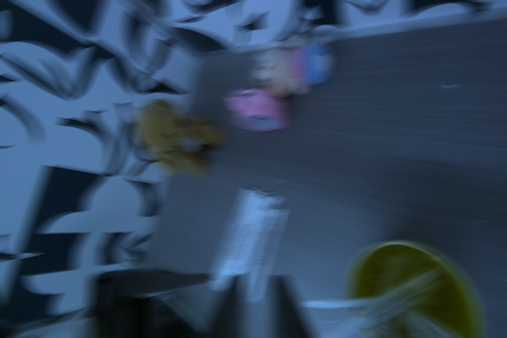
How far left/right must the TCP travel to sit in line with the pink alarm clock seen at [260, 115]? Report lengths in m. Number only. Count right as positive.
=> -0.005
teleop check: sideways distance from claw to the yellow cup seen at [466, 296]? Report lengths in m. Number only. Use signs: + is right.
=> 0.211
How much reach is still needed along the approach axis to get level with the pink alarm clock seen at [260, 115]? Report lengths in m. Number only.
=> 0.401
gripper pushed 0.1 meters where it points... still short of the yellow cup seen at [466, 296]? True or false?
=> False
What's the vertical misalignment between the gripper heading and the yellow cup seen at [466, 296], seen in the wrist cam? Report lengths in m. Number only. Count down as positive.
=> 0.135
